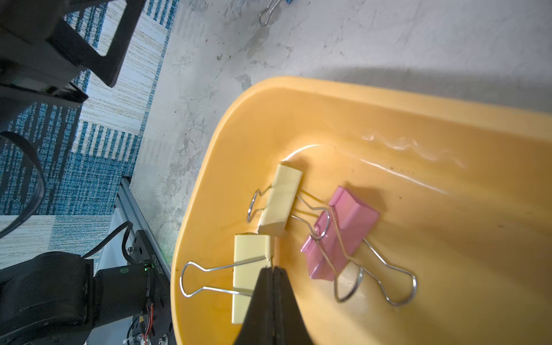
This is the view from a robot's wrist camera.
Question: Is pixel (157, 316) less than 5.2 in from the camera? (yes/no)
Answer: No.

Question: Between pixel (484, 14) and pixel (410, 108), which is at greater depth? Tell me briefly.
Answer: Probably pixel (484, 14).

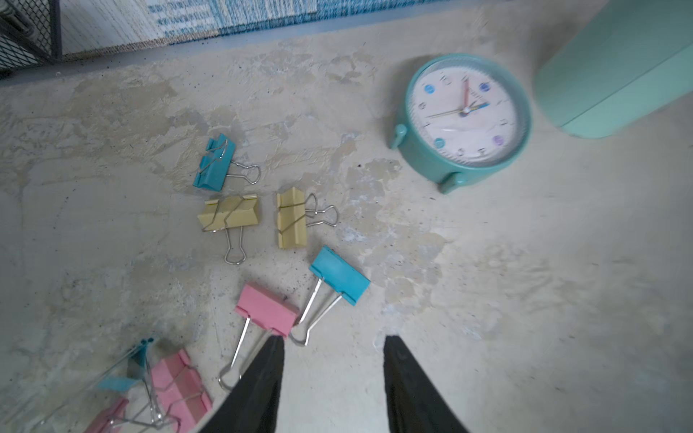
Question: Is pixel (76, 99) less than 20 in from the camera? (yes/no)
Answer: Yes.

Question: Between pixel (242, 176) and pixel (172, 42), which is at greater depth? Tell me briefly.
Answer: Probably pixel (172, 42).

